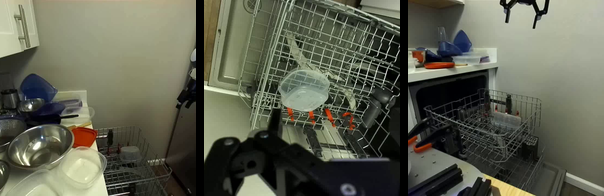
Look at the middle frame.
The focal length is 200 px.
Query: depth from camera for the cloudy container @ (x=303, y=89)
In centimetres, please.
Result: 62 cm
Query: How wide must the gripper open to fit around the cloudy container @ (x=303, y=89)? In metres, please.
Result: 0.18 m
